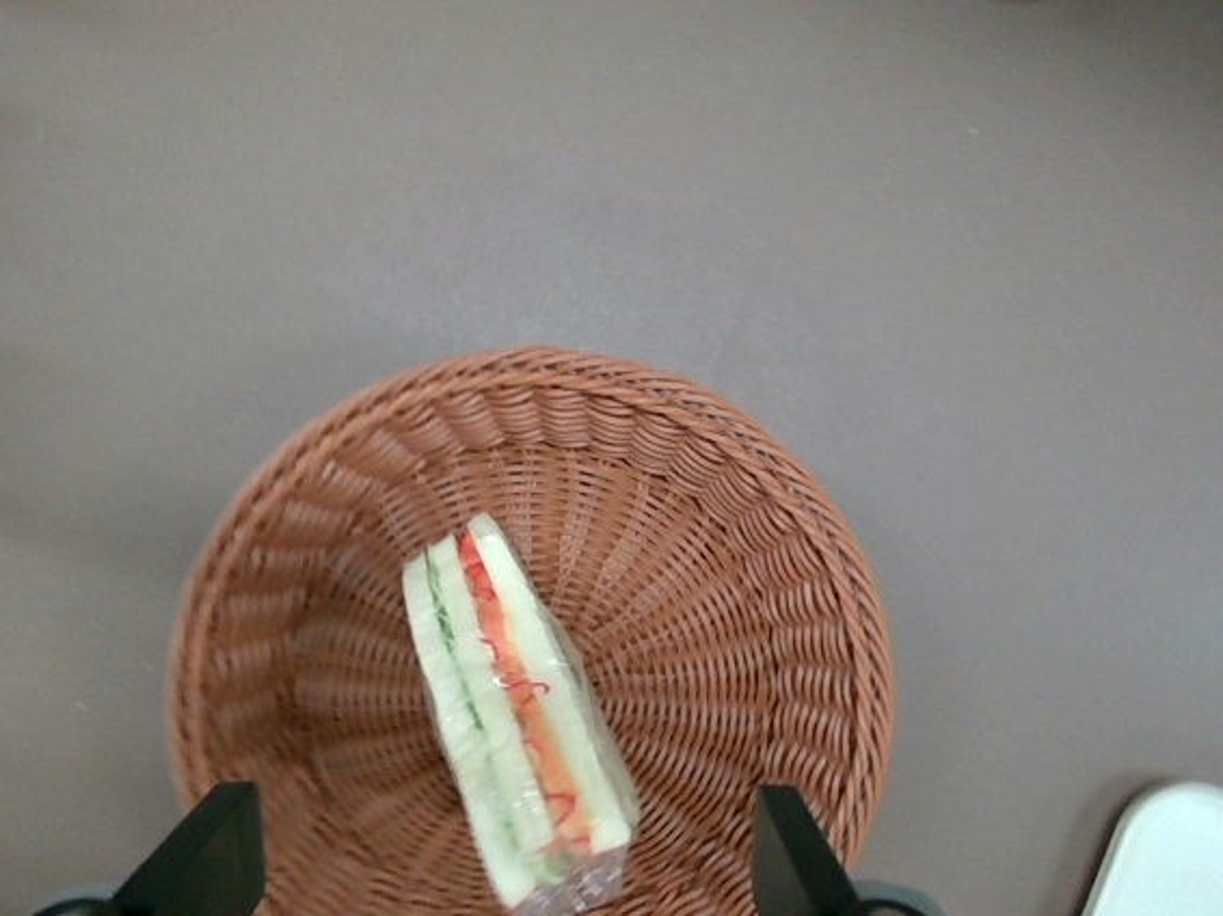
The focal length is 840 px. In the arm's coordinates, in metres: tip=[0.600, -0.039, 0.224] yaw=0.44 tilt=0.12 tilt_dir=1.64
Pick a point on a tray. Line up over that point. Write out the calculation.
Tray: at (1193, 897)
Where the gripper would land: (524, 652)
Gap right in the image ≈ 0.329 m
Gap up in the image ≈ -0.148 m
Image right, in the arm's axes = (cos(yaw), sin(yaw)) = (cos(0.44), sin(0.44)) = (0.905, 0.426)
Image up, in the arm's axes = (-sin(yaw), cos(yaw)) = (-0.426, 0.905)
Move = gap right × image right + gap up × image up = 0.329 × (0.905, 0.426) + (-0.148) × (-0.426, 0.905) = (0.361, 0.006) m
Goal = tip + move = (0.600, -0.039) + (0.361, 0.006) = (0.961, -0.033) m
Distance to move = √(0.361² + 0.006²) = 0.361 m
Lined up already (within 0.02 m)? 0.361 ≥ 0.02, so no
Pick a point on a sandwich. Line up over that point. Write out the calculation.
Sandwich: at (513, 724)
Where the gripper would land: (524, 652)
Gap right in the image ≈ -0.004 m
Gap up in the image ≈ -0.022 m
Image right, in the arm's axes = (cos(yaw), sin(yaw)) = (cos(0.44), sin(0.44)) = (0.905, 0.426)
Image up, in the arm's axes = (-sin(yaw), cos(yaw)) = (-0.426, 0.905)
Move = gap right × image right + gap up × image up = -0.004 × (0.905, 0.426) + (-0.022) × (-0.426, 0.905) = (0.006, -0.022) m
Goal = tip + move = (0.600, -0.039) + (0.006, -0.022) = (0.606, -0.061) m
Distance to move = √(0.006² + (-0.022)²) = 0.023 m
Lined up already (within 0.02 m)? 0.023 ≥ 0.02, so no
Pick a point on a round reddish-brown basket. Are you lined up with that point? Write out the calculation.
Round reddish-brown basket: at (763, 562)
Where the gripper would land: (524, 652)
Gap right in the image ≈ 0.105 m
Gap up in the image ≈ 0.025 m
Image right, in the arm's axes = (cos(yaw), sin(yaw)) = (cos(0.44), sin(0.44)) = (0.905, 0.426)
Image up, in the arm's axes = (-sin(yaw), cos(yaw)) = (-0.426, 0.905)
Move = gap right × image right + gap up × image up = 0.105 × (0.905, 0.426) + 0.025 × (-0.426, 0.905) = (0.084, 0.067) m
Goal = tip + move = (0.600, -0.039) + (0.084, 0.067) = (0.684, 0.028) m
Distance to move = √(0.084² + 0.067²) = 0.107 m
Lined up (within 0.02 m)? 0.107 ≥ 0.02, so no
